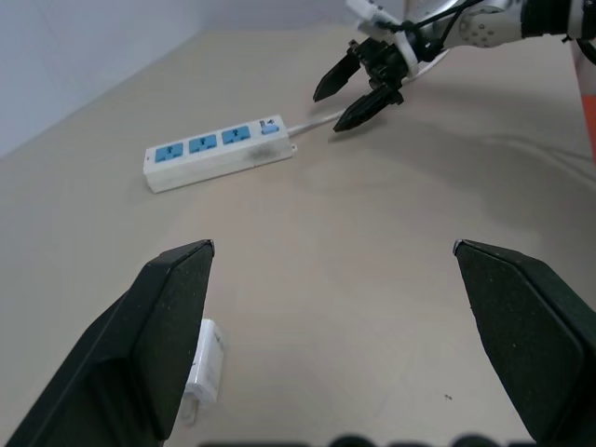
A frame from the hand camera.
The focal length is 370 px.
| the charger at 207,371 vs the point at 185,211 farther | point at 185,211 |
